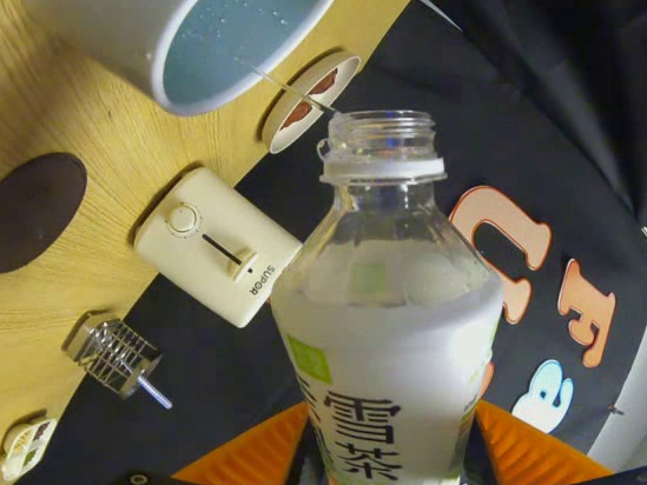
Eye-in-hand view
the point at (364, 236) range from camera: 3.5 in
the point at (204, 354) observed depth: 22.1 in
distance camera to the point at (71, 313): 12.7 in
